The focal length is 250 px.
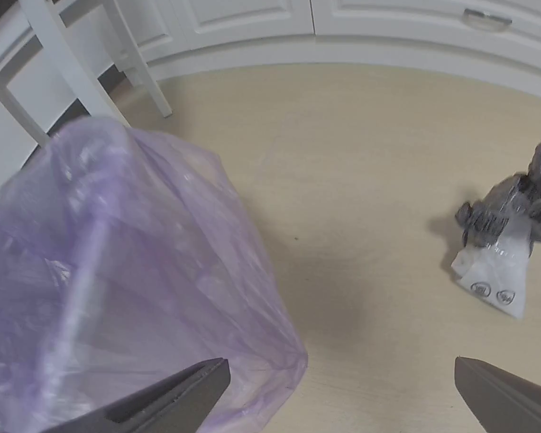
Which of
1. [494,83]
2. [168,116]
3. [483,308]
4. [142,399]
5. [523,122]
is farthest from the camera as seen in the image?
[168,116]

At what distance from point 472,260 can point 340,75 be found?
538 millimetres

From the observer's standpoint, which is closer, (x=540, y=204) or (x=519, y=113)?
(x=540, y=204)

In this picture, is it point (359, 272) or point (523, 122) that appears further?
point (523, 122)

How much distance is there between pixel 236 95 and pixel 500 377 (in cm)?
70.3

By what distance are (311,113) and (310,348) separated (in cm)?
43.7

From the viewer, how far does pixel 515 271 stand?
0.556ft

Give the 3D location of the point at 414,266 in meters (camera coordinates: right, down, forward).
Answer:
(0.179, 0.062, 0.267)

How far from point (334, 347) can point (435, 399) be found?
0.13 metres

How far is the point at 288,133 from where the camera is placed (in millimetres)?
473

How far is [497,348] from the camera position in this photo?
0.18 metres

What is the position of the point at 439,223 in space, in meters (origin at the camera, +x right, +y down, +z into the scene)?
(0.230, 0.006, 0.286)

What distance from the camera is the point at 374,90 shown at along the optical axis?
49.0 cm

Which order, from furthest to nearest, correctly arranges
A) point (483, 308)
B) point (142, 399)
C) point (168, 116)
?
point (168, 116)
point (483, 308)
point (142, 399)

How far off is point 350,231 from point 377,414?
0.758ft

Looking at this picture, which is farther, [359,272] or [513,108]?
[513,108]

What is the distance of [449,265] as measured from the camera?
251 mm

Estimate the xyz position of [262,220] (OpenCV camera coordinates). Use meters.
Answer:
(-0.011, 0.005, 0.377)

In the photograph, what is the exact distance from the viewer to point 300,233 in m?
0.34

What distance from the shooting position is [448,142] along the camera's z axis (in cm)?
35.8

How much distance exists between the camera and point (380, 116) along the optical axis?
43.5 centimetres

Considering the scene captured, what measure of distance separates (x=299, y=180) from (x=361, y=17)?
43.7 centimetres

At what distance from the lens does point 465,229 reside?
0.684 ft
